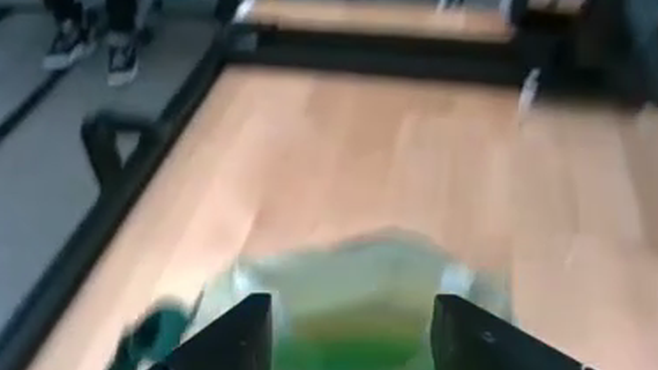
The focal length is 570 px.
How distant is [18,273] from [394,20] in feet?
4.401

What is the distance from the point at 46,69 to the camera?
2.452m

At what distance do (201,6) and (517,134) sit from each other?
8.609ft

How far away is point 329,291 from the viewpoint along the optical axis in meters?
0.209

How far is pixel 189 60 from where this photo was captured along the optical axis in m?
2.445

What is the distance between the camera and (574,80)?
22.15 inches

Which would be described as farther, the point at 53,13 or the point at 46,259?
the point at 53,13

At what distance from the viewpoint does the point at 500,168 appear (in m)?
0.488

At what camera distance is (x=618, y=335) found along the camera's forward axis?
36.0 cm

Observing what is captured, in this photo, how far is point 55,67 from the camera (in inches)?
96.73

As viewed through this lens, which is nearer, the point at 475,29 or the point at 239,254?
the point at 239,254

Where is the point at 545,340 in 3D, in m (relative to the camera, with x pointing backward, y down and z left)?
(-0.358, 0.098, -0.135)

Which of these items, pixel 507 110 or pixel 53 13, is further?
pixel 53 13

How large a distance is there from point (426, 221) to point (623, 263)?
5.47 inches

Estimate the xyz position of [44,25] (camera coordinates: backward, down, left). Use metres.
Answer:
(-2.803, -0.793, 1.415)

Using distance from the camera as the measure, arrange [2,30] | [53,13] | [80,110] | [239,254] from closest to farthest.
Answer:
[239,254] < [80,110] < [53,13] < [2,30]

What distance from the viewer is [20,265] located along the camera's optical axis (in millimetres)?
1559

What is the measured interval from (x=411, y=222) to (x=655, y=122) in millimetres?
265

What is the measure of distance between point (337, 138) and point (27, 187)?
64.71 inches

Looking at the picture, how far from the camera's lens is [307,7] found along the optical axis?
71.9cm

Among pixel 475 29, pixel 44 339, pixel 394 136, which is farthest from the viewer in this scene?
pixel 475 29

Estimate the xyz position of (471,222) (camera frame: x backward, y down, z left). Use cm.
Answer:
(-43.9, 2.9, -10.8)

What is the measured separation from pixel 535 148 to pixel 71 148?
1.842 meters
